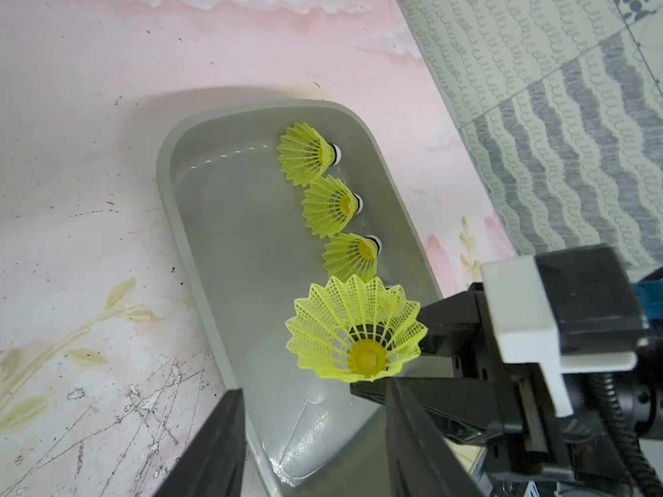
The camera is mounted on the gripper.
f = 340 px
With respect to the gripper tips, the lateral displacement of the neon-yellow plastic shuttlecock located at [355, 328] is 2 cm to the right.
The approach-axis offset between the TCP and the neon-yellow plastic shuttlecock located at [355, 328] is 8 cm.
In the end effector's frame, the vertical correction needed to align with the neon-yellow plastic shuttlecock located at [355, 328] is 5 cm down.
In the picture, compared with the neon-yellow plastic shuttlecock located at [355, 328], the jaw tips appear lower.
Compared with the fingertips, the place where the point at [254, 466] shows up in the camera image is lower.
